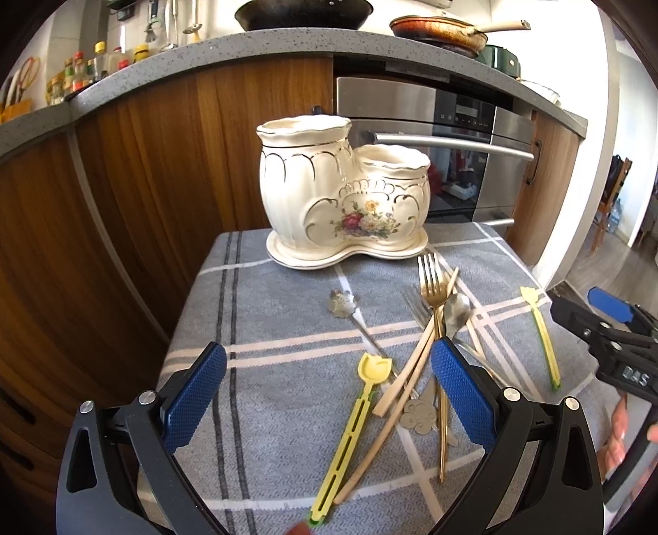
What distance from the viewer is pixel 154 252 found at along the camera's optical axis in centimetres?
41.7

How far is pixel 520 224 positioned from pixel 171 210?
100.1 cm

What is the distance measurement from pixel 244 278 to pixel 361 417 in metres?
0.189

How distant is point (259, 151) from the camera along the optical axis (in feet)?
1.216

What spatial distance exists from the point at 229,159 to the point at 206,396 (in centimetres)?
38.3

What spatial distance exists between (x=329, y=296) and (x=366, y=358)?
0.079 metres

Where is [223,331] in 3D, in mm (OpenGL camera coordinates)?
(-98, -54, -216)

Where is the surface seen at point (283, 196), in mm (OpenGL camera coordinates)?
(-38, 64, -206)

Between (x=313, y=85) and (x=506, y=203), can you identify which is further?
(x=506, y=203)

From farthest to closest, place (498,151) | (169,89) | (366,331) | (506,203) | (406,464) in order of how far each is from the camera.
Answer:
1. (506,203)
2. (498,151)
3. (169,89)
4. (366,331)
5. (406,464)

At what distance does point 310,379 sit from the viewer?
0.597 feet

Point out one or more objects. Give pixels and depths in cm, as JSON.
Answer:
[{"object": "checked cloth", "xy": [288, 395], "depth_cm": 17.1}]

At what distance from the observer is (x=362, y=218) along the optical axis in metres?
0.237

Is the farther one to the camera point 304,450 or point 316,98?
point 316,98

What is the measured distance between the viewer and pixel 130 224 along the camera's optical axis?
0.364 m

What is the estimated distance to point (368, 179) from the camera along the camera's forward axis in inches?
8.63

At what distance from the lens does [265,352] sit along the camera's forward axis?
7.89 inches

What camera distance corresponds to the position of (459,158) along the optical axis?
1.563 ft
